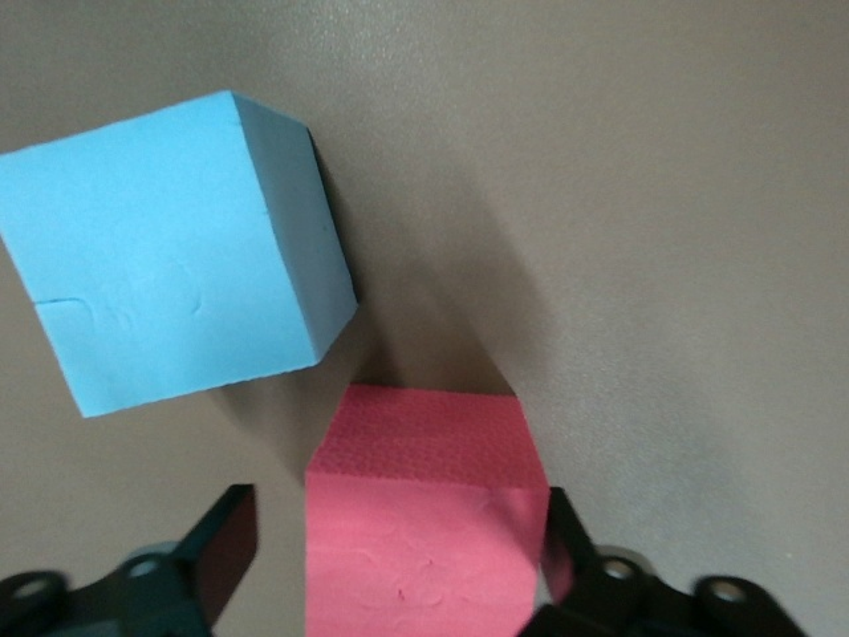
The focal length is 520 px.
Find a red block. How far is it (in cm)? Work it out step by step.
Pixel: (429, 487)
Endpoints: (307, 510), (545, 510)
Span in the image = 545 - 307 = 238 px
Physical span ≈ 5.8 cm
Distance = focal length * physical span / span in the image = 520 * 5.8 / 238 = 12.7 cm
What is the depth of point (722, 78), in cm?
15.2
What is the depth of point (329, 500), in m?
0.125
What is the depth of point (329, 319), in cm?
13.5
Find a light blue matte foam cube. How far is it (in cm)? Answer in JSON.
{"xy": [169, 235], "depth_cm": 11.0}
